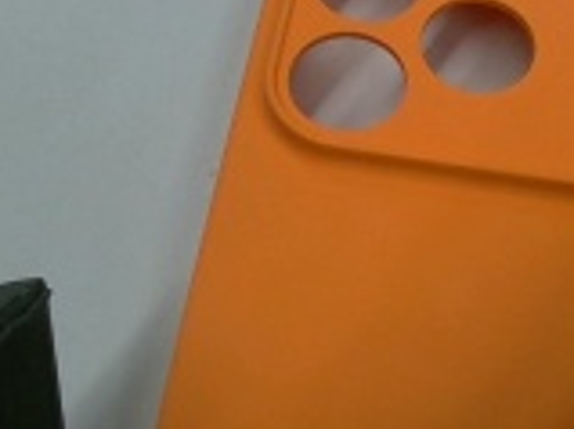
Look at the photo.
Question: Do you think the spot at pixel (113, 52) or the spot at pixel (568, 329) is closer to the camera?
Answer: spot at pixel (568, 329)

Question: From the camera, how far is the spot at pixel (153, 16)? (Unit: cm) Leave out the unit.
Answer: 14.0

Question: If you measured straight from the spot at pixel (55, 322) to the spot at pixel (113, 52) with a ruler, what would you get? (Unit: cm) Leave out the unit.
Answer: 4.8

Question: distance camera the spot at pixel (370, 362)
(Unit: cm) Leave out the unit.
Answer: 10.1

Question: Checking: how far is the spot at pixel (153, 16) from the spot at pixel (207, 337)? (Unit: cm) Leave out the unit.
Answer: 6.3

Question: Which is more close to camera, the spot at pixel (5, 84) or the spot at pixel (207, 337)?
Answer: spot at pixel (207, 337)

